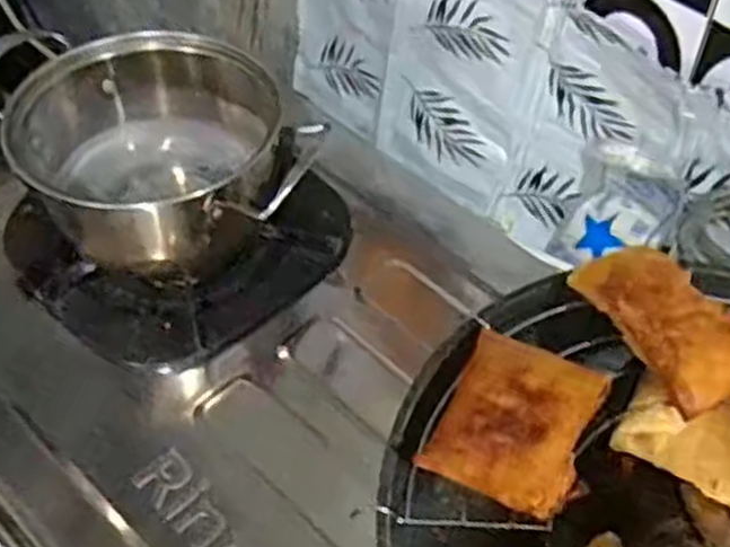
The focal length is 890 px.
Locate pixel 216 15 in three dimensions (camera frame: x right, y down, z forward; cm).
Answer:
(-16.8, -29.2, 102.5)

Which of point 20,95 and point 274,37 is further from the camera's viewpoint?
point 274,37

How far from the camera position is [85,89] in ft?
2.026

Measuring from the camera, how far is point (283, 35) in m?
0.943

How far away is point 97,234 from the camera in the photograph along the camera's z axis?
608 millimetres

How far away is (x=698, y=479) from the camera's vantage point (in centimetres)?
47.3

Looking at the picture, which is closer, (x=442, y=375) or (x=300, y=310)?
(x=442, y=375)

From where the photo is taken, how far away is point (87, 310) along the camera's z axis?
2.036 feet

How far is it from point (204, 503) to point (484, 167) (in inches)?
15.14

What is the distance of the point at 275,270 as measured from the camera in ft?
2.124

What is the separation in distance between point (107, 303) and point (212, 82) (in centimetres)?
16.8

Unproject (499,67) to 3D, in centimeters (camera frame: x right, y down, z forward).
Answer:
(10.6, -16.3, 70.8)

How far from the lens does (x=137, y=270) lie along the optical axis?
2.042 feet

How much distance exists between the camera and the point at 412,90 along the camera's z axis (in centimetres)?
78.7

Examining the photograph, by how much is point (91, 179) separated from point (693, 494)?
1.499 feet

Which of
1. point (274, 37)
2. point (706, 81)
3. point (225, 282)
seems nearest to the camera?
point (706, 81)

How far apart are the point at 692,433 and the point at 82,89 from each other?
0.447m

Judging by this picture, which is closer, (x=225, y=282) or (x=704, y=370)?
(x=704, y=370)

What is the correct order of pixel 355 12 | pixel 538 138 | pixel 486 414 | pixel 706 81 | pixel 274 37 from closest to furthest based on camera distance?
pixel 486 414
pixel 706 81
pixel 538 138
pixel 355 12
pixel 274 37

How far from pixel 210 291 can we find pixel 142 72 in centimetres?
15.9

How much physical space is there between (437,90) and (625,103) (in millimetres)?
194

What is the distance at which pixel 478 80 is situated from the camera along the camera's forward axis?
733 millimetres

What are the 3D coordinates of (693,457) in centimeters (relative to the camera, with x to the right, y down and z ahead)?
(17.9, 10.0, 47.8)
